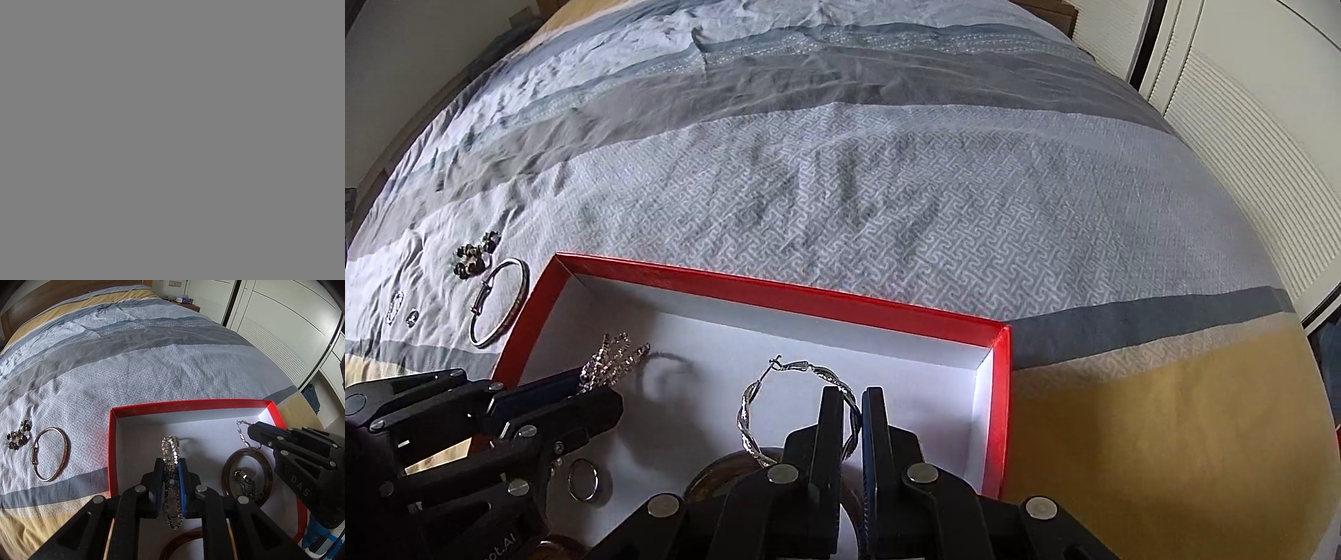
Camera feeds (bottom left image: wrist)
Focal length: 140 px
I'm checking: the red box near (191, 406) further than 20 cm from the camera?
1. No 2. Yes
1
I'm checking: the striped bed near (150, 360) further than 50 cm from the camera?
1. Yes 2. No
2
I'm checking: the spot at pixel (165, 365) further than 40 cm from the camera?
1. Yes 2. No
2
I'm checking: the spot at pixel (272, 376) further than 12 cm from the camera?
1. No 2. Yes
2
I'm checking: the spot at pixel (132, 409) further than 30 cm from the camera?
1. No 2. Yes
1
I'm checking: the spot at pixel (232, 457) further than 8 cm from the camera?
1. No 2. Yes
2
